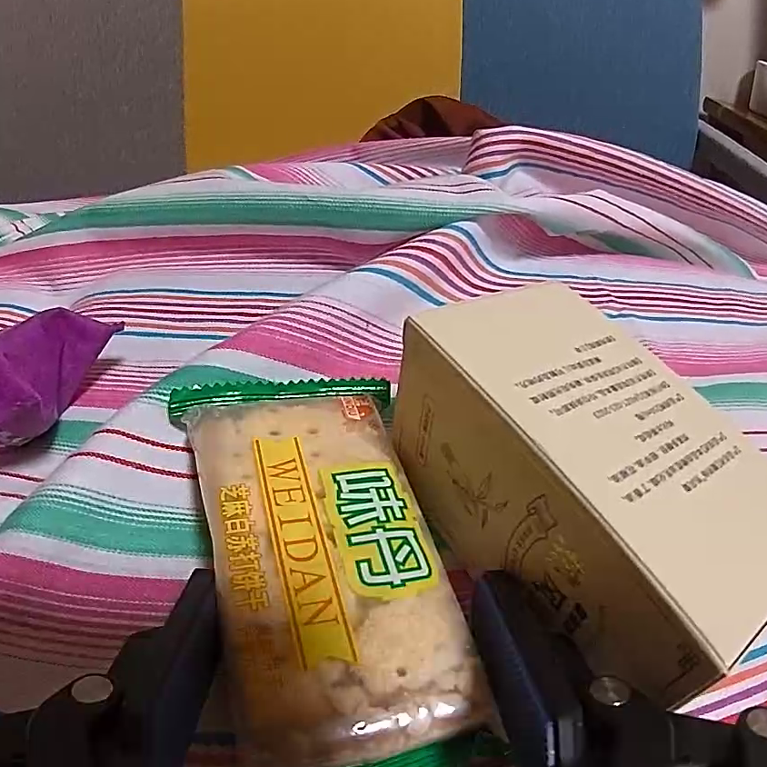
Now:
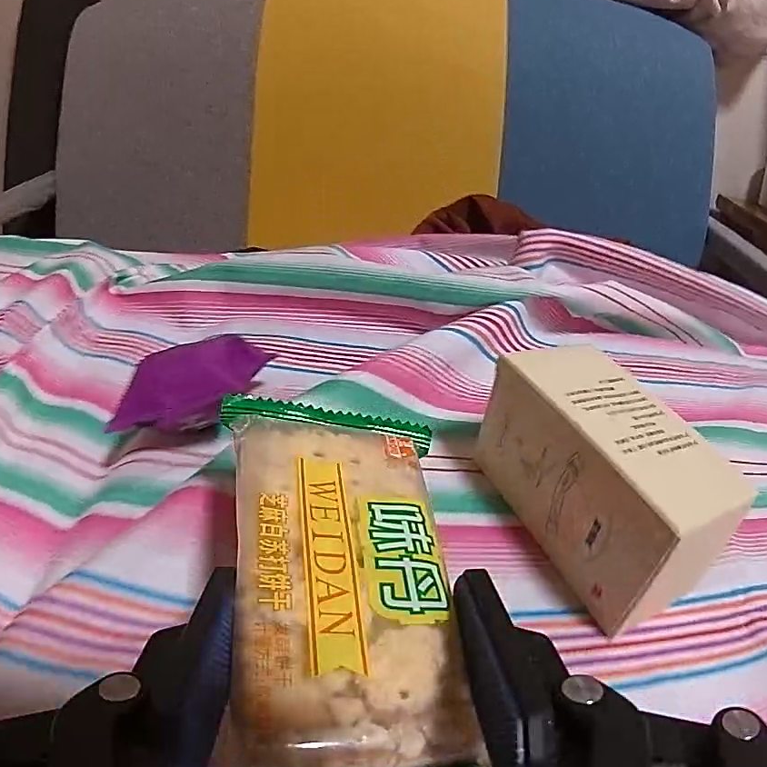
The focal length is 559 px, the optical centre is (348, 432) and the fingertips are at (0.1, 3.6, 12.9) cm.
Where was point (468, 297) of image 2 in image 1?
[403, 219]
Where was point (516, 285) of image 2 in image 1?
[469, 200]
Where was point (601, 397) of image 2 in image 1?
[581, 382]
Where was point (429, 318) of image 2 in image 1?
[352, 250]
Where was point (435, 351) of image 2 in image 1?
[352, 299]
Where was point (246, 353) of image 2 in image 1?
[75, 329]
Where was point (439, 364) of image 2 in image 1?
[354, 317]
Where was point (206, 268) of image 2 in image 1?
[80, 214]
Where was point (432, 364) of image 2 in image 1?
[344, 318]
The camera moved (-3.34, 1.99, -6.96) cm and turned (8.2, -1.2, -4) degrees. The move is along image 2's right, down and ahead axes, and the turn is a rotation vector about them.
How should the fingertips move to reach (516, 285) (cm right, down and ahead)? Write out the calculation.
Same point in image 1: (469, 200)
Lens distortion: too large to triangulate
Estimated depth: about 29.2 cm
Right of the camera: about 9.3 cm
Down from the camera: about -8.1 cm
Offset = (right, down, depth) - fingertips = (9.3, -8.1, 29.2) - (0.1, 3.6, 12.9) = (9.2, -11.7, 16.3) cm
If I closed now, would that point be between the fingertips? no
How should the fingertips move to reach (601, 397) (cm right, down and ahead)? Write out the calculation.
Same point in image 1: (581, 382)
Lens distortion: large, but it mostly cancels out here
Corrected for the turn = (581, 382) rotated by (-8.2, 1.2, 4) degrees = (595, 479)
Disparity in y = 479 - 397 = 82 px
Pixels from centre = 479 - 432 = 47 px
Depth = (focal length * move down - pixels from centre * move ahead) / disparity = (559 * 1.99 - 47 * (-6.96)) / 82 = (1112.41 - (-327.12)) / 82 = 1439.53 / 82 = 17.6 cm
Right of the camera: about 8.6 cm
Down from the camera: about -1.2 cm
Offset = (right, down, depth) - fingertips = (8.6, -1.2, 17.6) - (0.1, 3.6, 12.9) = (8.5, -4.8, 4.7) cm
If I closed now, would that point be between the fingertips? no
